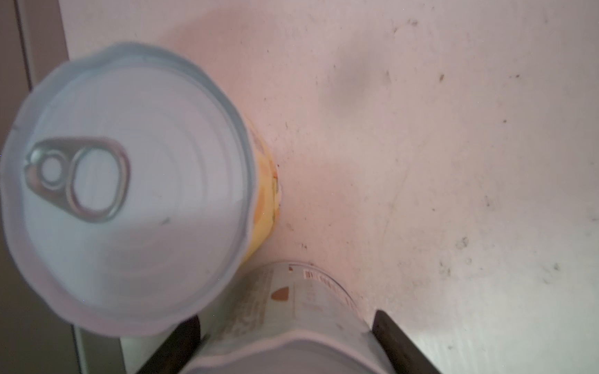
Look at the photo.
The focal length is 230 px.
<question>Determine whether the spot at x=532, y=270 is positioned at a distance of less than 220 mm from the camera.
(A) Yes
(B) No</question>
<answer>A</answer>
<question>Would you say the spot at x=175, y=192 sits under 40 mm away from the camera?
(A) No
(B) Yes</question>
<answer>A</answer>
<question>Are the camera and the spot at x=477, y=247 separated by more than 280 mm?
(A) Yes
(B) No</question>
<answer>B</answer>
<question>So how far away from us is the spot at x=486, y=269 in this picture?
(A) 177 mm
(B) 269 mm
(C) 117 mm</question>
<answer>C</answer>
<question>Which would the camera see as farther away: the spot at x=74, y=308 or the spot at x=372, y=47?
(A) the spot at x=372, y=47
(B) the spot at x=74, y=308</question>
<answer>A</answer>
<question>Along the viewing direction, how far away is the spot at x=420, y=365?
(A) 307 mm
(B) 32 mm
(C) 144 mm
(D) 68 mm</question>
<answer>D</answer>
